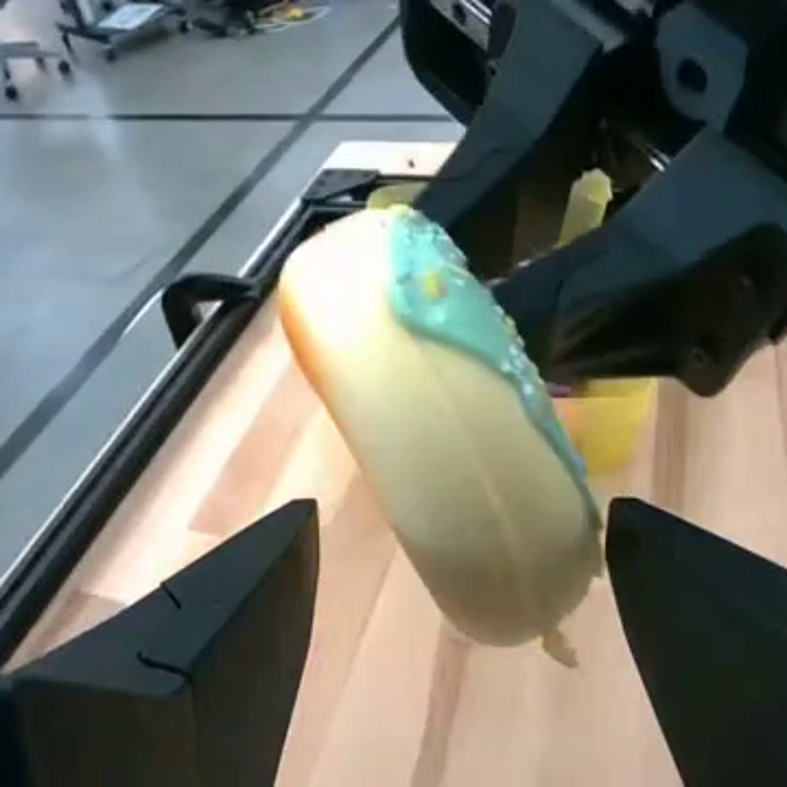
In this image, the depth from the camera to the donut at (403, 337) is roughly 0.089 m.
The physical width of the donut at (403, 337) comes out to 0.026 m.
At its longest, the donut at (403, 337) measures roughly 0.065 m.
